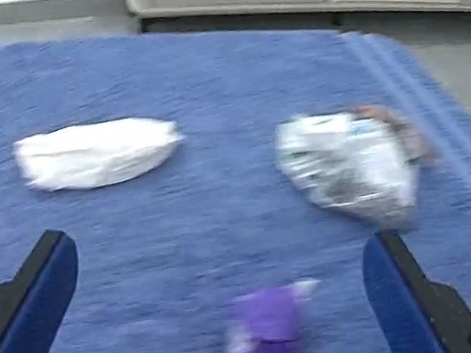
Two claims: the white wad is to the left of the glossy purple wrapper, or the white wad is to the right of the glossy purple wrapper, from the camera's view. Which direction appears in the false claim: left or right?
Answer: Right
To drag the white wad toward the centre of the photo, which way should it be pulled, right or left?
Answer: Right
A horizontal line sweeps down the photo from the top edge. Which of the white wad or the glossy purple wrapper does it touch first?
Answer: The white wad
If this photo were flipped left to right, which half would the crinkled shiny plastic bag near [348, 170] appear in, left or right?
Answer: Left
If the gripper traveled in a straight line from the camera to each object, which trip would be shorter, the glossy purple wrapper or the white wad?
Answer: The glossy purple wrapper
